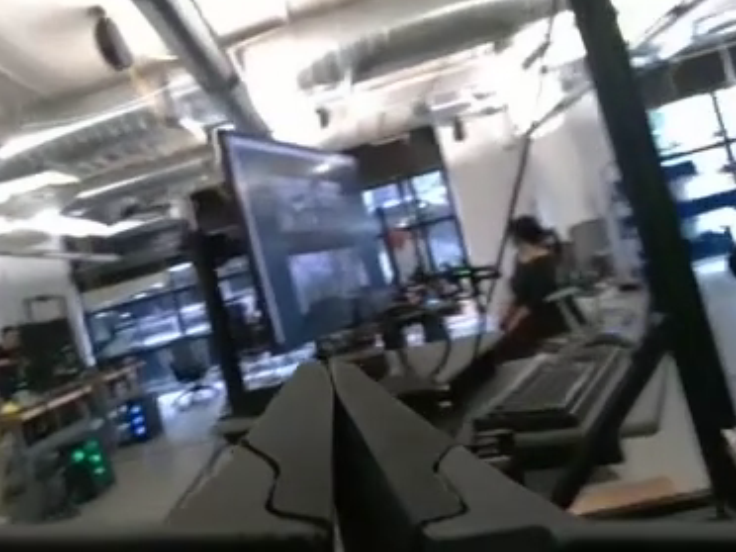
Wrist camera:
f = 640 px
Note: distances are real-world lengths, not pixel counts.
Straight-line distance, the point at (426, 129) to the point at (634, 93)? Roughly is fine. 5.1 meters
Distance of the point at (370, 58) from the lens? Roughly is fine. 4.5 meters
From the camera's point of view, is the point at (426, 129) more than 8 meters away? no
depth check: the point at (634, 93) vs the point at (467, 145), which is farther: the point at (467, 145)
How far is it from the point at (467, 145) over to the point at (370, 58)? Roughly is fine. 1.5 meters
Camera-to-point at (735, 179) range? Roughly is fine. 5.3 meters
